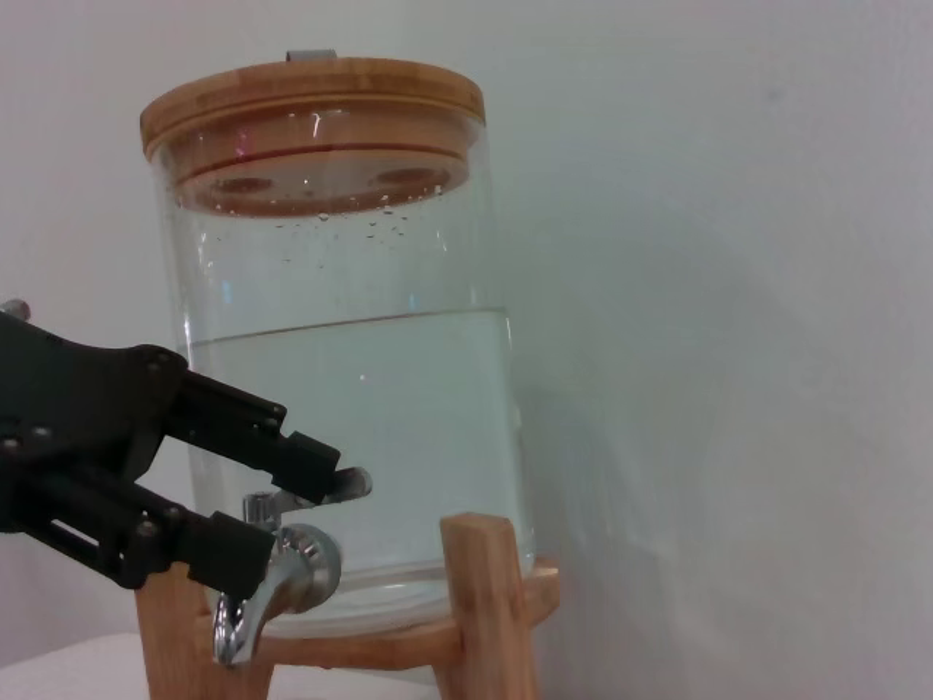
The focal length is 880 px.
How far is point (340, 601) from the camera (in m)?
0.353
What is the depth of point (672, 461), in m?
0.463
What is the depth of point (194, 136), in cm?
35.7
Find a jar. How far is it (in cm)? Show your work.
Position in the image: (331, 255)
Edges: (304, 62), (385, 628)
Span in the image = sqrt((385 - 304)**2 + (628 - 62)**2) = 572 px
True span ~ 22.1 cm
Distance from the camera = focal length * true span / span in the image = 880 * 22.1 / 572 = 34.0 cm
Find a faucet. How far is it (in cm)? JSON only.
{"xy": [302, 575], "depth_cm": 33.2}
